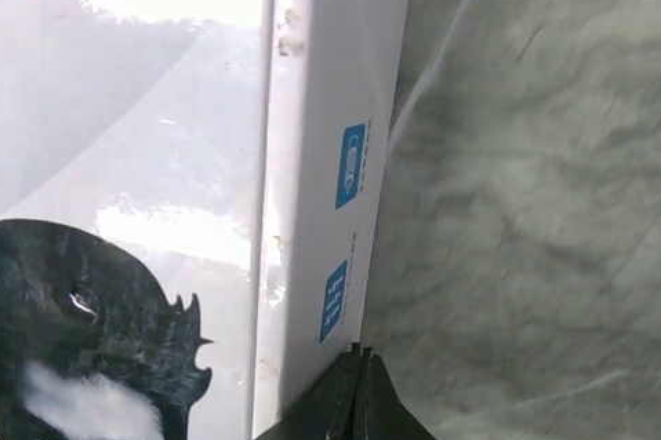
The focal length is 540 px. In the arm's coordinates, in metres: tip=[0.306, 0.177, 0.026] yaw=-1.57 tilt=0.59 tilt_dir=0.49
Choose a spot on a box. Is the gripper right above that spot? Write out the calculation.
Box: at (158, 144)
Where the gripper would land: (374, 346)
Gap right in the picture ≈ -0.032 m
Gap up in the picture ≈ 0.061 m
Picture right, in the arm's axes = (cos(yaw), sin(yaw)) = (cos(-1.57), sin(-1.57)) = (0.001, -1.000)
Picture up, in the arm's axes = (-sin(yaw), cos(yaw)) = (1.000, 0.001)
Move = gap right × picture right + gap up × picture up = -0.032 × (0.001, -1.000) + 0.061 × (1.000, 0.001) = (0.061, 0.032) m
Goal = tip + move = (0.306, 0.177) + (0.061, 0.032) = (0.367, 0.209) m
Distance to move = √(0.061² + 0.032²) = 0.069 m
Lined up (within 0.02 m)? 0.069 ≥ 0.02, so no
